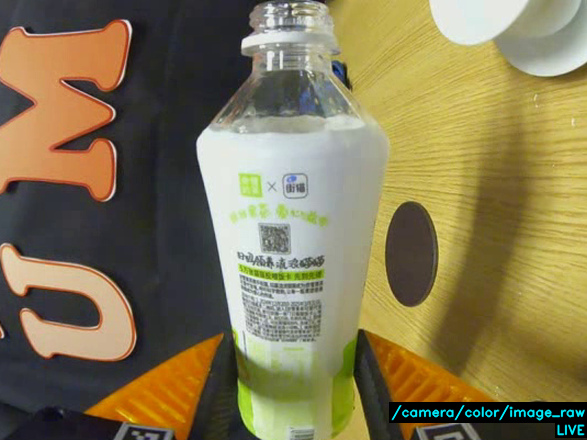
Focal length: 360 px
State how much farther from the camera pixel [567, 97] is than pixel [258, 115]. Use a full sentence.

The extra depth of pixel [567, 97] over pixel [258, 115] is 1.0 inches.

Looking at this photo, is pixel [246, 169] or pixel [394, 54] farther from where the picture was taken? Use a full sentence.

Between pixel [394, 54] and pixel [246, 169], the one that lies farther from the camera is pixel [394, 54].

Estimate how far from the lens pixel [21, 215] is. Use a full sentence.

The distance between the lens and pixel [21, 215] is 21.8 inches.

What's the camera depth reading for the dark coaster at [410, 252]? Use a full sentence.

The dark coaster at [410, 252] sits 11.6 inches from the camera.

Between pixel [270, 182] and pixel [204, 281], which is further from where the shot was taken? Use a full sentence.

Comparing pixel [270, 182] and pixel [204, 281], the more distant object is pixel [204, 281].

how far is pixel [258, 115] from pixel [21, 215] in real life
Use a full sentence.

As the crow flies, pixel [21, 215] to pixel [258, 115] is 28.0 inches.

